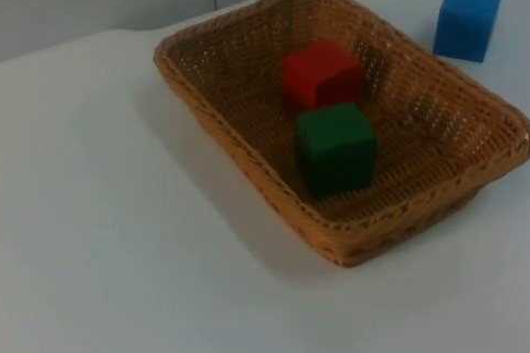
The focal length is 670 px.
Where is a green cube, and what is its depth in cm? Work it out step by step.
Location: (337, 143)
Edges: (327, 108), (345, 191)
Span in pixels = sqrt((345 - 327)^2 + (191 - 108)^2) = 85 px
Real span: about 6.6 cm
Distance = focal length * real span / span in pixels = 670 * 6.6 / 85 = 52.0 cm
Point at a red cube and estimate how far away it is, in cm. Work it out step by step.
Location: (323, 73)
Edges: (282, 81), (359, 67)
Span in pixels = sqrt((359 - 282)^2 + (81 - 67)^2) = 78 px
Real span: about 6.7 cm
Distance = focal length * real span / span in pixels = 670 * 6.7 / 78 = 57.6 cm
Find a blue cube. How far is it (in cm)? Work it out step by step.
Location: (470, 8)
Edges: (440, 17), (492, 27)
Span in pixels = sqrt((492 - 440)^2 + (27 - 17)^2) = 53 px
Real span: about 4.8 cm
Distance = focal length * real span / span in pixels = 670 * 4.8 / 53 = 60.7 cm
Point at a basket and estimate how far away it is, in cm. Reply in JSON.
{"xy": [450, 137], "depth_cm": 54.6}
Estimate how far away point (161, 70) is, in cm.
57.6
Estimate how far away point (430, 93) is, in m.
0.554
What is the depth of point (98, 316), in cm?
48.8
